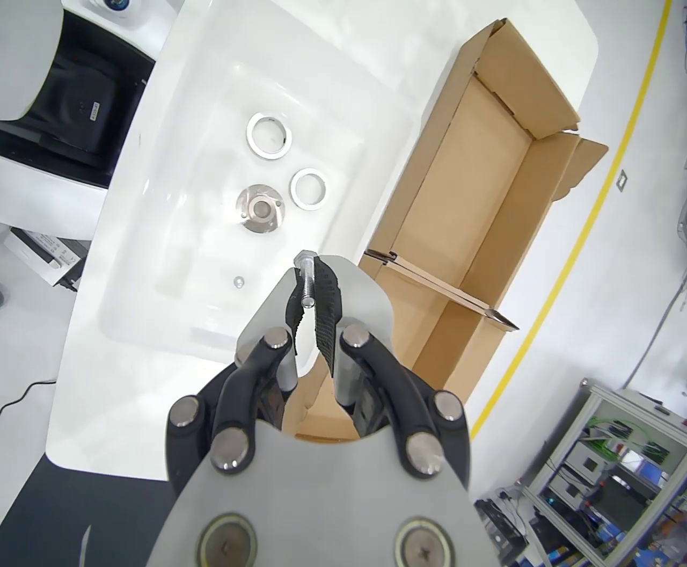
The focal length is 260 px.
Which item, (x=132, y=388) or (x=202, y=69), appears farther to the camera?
(x=132, y=388)

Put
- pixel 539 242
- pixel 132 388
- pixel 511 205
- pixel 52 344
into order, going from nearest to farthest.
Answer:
pixel 132 388, pixel 511 205, pixel 52 344, pixel 539 242

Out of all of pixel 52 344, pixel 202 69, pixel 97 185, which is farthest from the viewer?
pixel 52 344

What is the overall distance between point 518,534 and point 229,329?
3075mm

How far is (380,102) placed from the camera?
32.4 centimetres

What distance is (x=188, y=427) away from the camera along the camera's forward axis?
66 mm

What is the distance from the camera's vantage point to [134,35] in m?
0.471

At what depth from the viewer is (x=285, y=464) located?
5.6 centimetres

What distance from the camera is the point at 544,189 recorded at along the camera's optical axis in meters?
0.394

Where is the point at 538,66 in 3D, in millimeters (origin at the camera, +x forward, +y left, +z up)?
(311, -273, 269)

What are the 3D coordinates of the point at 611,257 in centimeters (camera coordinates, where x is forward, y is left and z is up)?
(179.2, -212.5, 10.0)

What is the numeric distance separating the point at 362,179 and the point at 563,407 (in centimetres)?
300.9

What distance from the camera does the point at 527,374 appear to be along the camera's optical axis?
1807 millimetres

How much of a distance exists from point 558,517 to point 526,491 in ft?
1.035

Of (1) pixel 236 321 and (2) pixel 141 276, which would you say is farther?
(1) pixel 236 321

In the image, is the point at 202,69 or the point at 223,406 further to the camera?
the point at 202,69

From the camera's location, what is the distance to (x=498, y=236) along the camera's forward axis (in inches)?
16.77

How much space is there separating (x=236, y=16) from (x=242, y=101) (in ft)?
0.268

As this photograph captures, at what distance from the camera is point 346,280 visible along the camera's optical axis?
0.368 feet

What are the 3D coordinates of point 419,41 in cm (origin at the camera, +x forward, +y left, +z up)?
(31.8, -11.5, 29.6)

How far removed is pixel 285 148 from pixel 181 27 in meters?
0.147

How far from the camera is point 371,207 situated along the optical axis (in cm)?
35.5
